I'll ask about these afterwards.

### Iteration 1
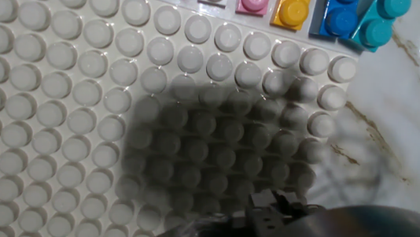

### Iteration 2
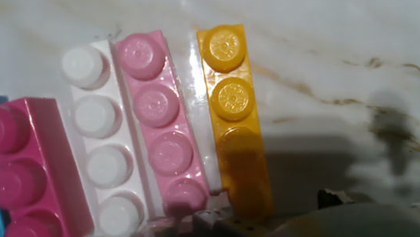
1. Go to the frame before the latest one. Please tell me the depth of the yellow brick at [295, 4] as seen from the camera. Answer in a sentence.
It's 357 millimetres away.
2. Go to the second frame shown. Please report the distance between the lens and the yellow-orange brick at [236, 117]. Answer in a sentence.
It's 218 millimetres away.
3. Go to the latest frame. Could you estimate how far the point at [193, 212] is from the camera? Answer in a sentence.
It's 221 millimetres away.
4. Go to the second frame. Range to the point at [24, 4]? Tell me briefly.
Somewhere near 249 millimetres.
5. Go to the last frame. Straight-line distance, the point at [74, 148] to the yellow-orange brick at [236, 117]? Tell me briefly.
Best guess: 117 millimetres.
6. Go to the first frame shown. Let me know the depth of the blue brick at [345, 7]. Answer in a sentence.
The camera is 353 millimetres from the blue brick at [345, 7].
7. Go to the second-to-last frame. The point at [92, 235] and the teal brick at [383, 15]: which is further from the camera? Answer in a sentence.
The point at [92, 235] is more distant.
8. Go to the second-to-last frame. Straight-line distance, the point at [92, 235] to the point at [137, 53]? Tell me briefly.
217 millimetres
